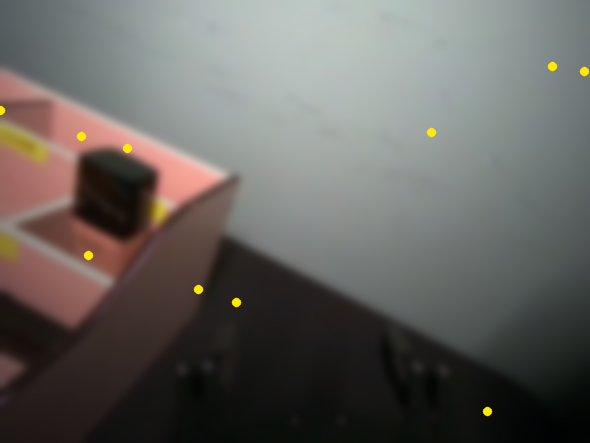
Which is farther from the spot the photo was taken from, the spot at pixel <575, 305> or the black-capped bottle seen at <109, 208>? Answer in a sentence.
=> Of the spot at pixel <575, 305> and the black-capped bottle seen at <109, 208>, the one farther from the camera is the spot at pixel <575, 305>.
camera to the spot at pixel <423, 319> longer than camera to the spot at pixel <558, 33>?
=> yep
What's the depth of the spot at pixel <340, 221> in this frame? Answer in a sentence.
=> From the lens, the spot at pixel <340, 221> is about 43.1 cm away.
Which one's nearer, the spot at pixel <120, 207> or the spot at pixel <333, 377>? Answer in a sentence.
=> Between the spot at pixel <120, 207> and the spot at pixel <333, 377>, the lens is nearest to the spot at pixel <120, 207>.
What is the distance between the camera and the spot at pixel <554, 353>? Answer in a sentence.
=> The range from the camera to the spot at pixel <554, 353> is 41.8 cm.
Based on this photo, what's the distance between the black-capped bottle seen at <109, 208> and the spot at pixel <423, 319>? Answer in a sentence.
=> The Euclidean distance from the black-capped bottle seen at <109, 208> to the spot at pixel <423, 319> measures 38.4 cm.
